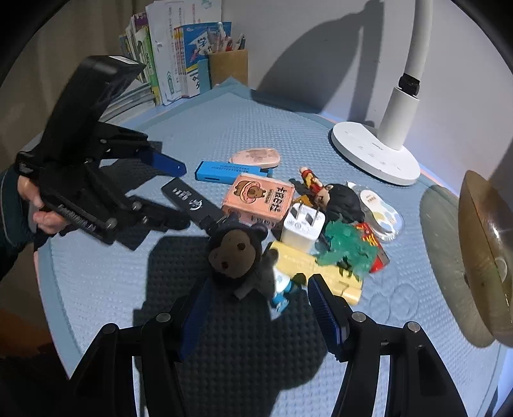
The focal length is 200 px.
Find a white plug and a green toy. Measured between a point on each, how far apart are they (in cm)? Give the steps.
White plug: at (303, 226), depth ≈ 13.8 cm
Green toy: at (347, 250), depth ≈ 13.1 cm
Gap in the image plane ≈ 3.7 cm
Depth gap = 13.8 - 13.1 = 0.7 cm
Straight-line distance = √(gap in the image plane² + depth gap²) = √(3.7² + 0.7²) = 3.8 cm
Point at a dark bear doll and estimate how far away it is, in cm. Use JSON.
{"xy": [237, 256], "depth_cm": 11.9}
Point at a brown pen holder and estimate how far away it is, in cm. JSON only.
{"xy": [229, 65], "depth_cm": 33.9}
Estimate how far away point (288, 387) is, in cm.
9.7
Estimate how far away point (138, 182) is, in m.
0.206
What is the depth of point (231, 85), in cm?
36.1
